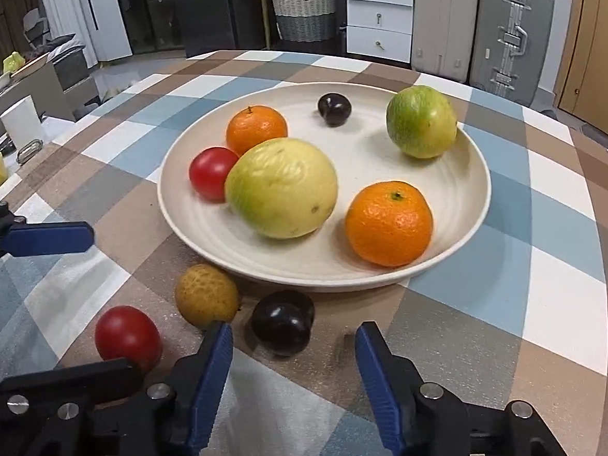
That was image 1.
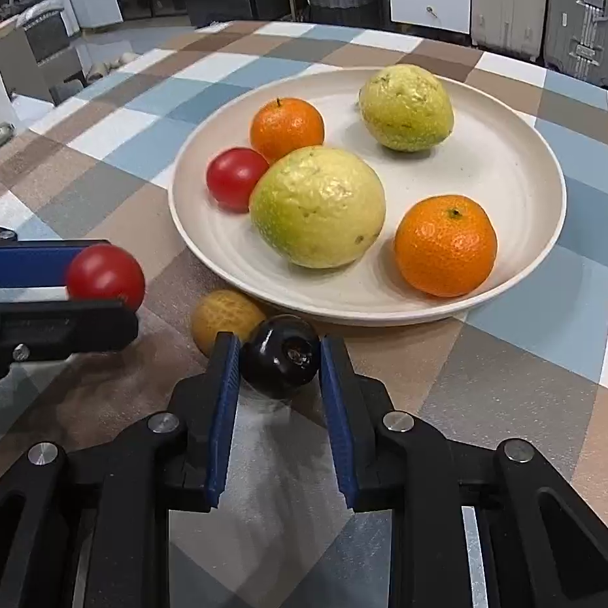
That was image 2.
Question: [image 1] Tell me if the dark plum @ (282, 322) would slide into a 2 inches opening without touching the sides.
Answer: yes

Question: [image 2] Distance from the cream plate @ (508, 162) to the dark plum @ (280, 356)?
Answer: 6.7 inches

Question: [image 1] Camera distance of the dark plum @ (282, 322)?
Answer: 4.5 inches

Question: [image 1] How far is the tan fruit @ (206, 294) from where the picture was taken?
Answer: 4.9 inches

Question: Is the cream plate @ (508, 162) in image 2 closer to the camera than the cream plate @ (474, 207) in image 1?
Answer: no

